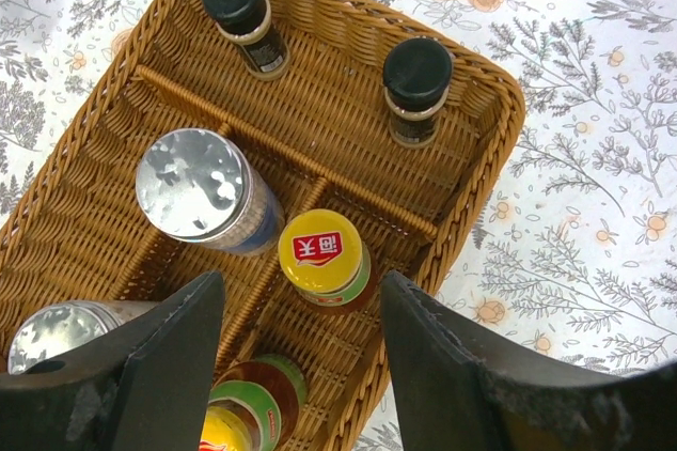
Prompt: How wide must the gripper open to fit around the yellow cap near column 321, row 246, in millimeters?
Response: That'd be about 32 millimeters.

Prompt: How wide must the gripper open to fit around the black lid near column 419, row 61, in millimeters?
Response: That'd be about 39 millimeters.

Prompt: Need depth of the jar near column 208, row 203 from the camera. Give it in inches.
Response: About 9.1 inches from the camera.

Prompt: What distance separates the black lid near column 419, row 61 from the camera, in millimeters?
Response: Its depth is about 274 millimeters.

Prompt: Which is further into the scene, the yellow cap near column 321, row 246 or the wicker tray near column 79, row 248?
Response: It would be the wicker tray.

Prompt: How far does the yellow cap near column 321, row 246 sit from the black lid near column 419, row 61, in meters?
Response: Roughly 0.154 meters.

